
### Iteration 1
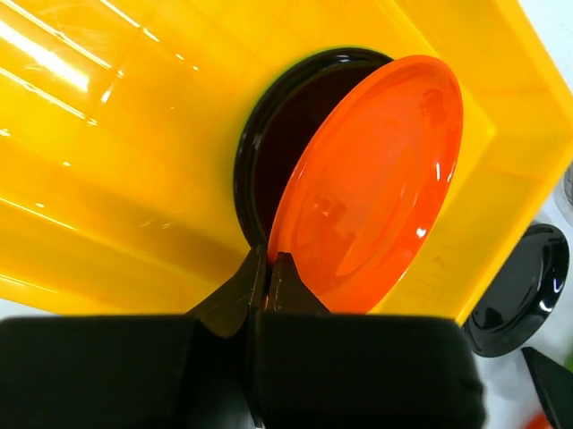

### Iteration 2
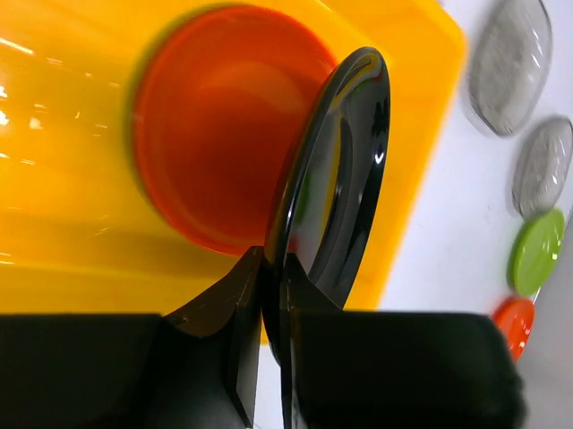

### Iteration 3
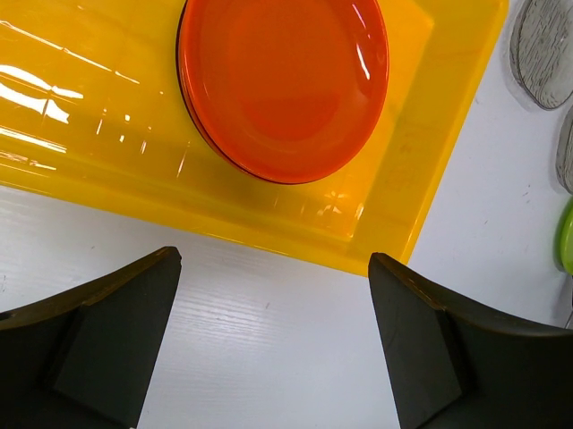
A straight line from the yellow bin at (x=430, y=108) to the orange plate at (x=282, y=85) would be 141 millimetres long.
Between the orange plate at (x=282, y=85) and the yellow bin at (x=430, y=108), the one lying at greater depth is the yellow bin.
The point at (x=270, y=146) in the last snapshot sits 228 millimetres from the camera.
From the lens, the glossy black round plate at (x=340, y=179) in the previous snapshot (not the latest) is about 202 millimetres away.
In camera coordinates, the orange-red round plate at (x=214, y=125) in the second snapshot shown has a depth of 217 millimetres.
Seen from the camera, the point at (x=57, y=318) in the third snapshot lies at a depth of 75 millimetres.
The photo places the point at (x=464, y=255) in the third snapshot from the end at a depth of 266 millimetres.
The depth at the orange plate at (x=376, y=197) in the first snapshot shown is 200 millimetres.
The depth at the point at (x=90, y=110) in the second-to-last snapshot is 189 millimetres.
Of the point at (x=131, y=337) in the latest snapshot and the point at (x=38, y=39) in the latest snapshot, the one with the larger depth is the point at (x=38, y=39) in the latest snapshot.
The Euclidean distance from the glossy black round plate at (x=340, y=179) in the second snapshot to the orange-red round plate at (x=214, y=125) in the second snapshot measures 84 millimetres.
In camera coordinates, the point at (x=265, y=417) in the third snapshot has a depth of 340 millimetres.
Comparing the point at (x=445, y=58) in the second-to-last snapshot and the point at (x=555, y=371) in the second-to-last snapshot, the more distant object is the point at (x=555, y=371) in the second-to-last snapshot.
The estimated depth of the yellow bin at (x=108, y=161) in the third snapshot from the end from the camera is 184 millimetres.
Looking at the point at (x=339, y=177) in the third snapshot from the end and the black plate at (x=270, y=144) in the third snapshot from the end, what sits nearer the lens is the point at (x=339, y=177) in the third snapshot from the end.
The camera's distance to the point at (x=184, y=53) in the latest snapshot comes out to 183 millimetres.
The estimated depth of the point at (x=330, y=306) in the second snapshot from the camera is 86 millimetres.
